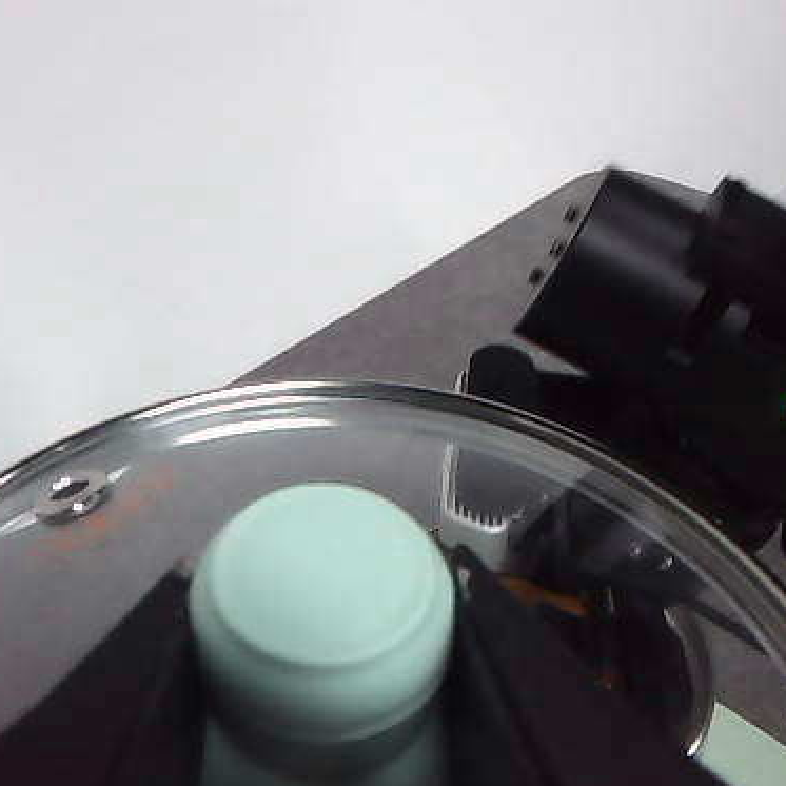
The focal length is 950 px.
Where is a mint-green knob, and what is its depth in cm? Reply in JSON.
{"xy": [319, 591], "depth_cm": 10.2}
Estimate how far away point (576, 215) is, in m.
0.304
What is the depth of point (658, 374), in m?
0.291
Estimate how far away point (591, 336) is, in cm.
29.4
